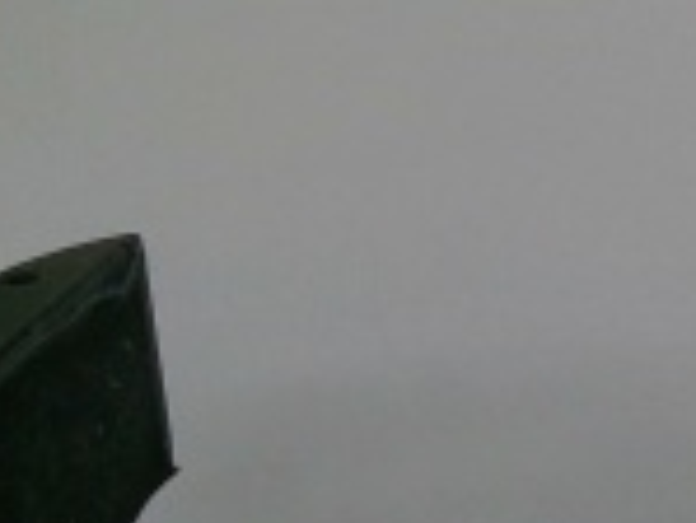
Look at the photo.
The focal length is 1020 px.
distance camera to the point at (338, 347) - 18.7 cm
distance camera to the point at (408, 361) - 18.2 cm
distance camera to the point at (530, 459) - 16.2 cm
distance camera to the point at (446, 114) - 23.4 cm
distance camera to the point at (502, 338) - 18.2 cm
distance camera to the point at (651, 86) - 22.9 cm
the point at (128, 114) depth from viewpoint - 25.3 cm
